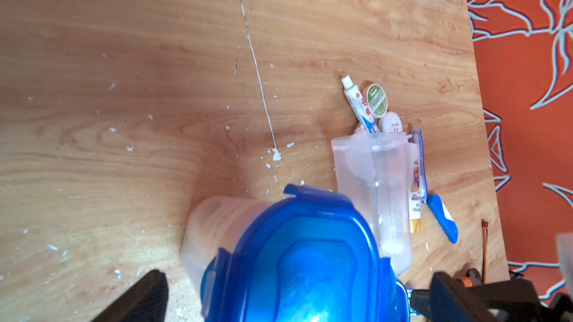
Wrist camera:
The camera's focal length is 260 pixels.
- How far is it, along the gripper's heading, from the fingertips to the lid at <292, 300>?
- Around 0.005 m.
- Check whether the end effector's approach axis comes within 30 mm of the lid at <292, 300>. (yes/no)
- Yes.
